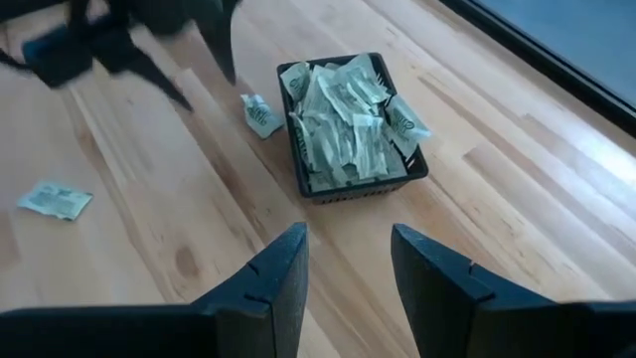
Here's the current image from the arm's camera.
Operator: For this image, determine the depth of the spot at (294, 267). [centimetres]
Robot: The depth is 7.9 cm.
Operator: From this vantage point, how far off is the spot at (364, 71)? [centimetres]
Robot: 33.3 cm, roughly.
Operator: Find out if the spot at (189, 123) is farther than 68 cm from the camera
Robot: no
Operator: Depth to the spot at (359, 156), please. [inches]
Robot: 11.5 in from the camera.
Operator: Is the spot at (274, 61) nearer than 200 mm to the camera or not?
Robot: no
